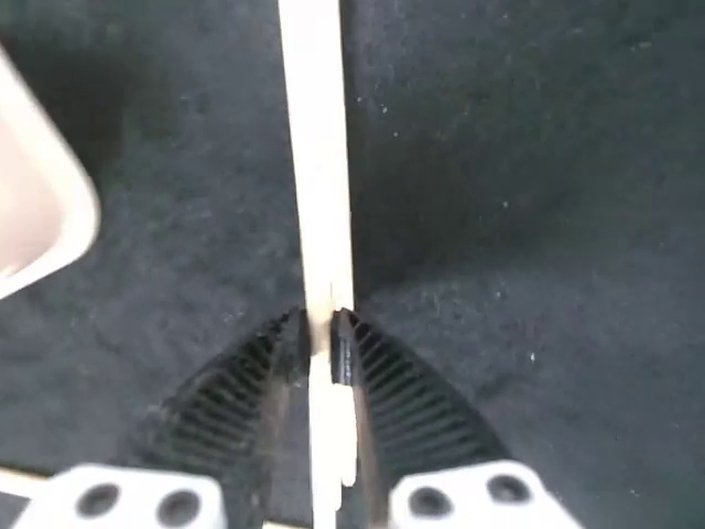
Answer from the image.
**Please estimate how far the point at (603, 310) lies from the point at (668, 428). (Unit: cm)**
Roughly 4.6 centimetres in a straight line.

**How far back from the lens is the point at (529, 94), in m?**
0.114 metres, roughly.

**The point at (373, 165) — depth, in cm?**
I'd estimate 12.5 centimetres.

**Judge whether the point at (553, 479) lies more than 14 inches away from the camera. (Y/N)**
N

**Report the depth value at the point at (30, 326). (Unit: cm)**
I'd estimate 15.3 centimetres.

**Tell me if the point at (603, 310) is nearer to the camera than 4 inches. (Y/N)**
N

